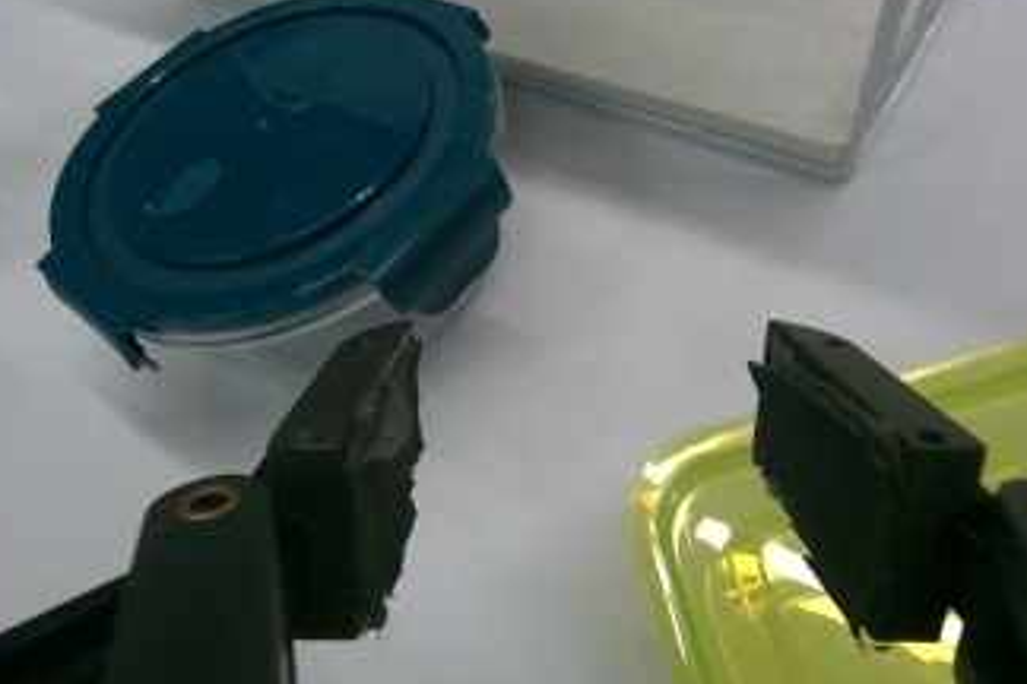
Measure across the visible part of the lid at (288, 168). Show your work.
Actual span: about 14.6 cm
Edge pixels: (51, 212), (497, 131)
Span in pixels = sqrt((497 - 51)^2 + (212 - 131)^2) = 453 px
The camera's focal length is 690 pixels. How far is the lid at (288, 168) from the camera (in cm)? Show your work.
Distance = focal length * actual span / span in pixels = 690 * 14.6 / 453 = 22.2 cm
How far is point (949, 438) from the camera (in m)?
0.070
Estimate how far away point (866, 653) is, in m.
0.174
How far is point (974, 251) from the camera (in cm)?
22.7
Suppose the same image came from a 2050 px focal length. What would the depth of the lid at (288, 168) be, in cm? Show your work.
Distance = focal length * actual span / span in pixels = 2050 * 14.6 / 453 = 66.1 cm
